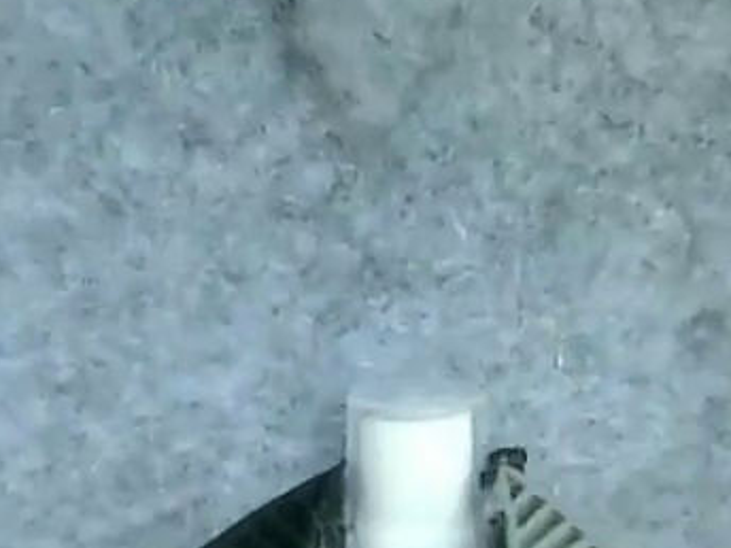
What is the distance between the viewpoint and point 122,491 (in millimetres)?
128

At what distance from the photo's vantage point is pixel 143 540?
5.08 inches

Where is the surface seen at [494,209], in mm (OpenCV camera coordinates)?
(17, -8, 124)

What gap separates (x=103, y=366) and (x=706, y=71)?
86mm

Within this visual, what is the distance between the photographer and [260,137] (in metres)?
0.12

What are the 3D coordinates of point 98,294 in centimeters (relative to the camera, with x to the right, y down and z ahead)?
(-3.5, 0.3, 12.6)

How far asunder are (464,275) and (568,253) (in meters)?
0.01

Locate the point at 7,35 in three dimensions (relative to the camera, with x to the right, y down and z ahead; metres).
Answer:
(-0.044, -0.029, 0.123)

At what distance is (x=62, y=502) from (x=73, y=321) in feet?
0.08

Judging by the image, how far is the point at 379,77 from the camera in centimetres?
12.3

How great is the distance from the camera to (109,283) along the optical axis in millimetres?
126

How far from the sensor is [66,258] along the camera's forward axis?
0.412 ft

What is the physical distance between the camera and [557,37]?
123mm

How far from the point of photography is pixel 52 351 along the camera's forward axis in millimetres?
127

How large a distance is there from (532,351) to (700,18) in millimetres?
46

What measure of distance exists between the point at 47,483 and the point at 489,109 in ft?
0.25

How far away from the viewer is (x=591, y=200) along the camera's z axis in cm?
12.4

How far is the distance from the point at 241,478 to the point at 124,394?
0.75 inches
